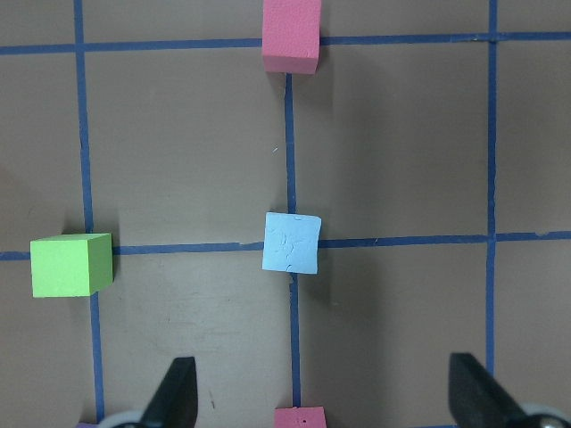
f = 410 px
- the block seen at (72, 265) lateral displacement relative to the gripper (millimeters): 248 to the left
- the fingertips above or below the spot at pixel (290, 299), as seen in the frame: below
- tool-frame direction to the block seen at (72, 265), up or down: down
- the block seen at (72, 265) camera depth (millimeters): 450
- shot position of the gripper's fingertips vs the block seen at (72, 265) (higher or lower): lower
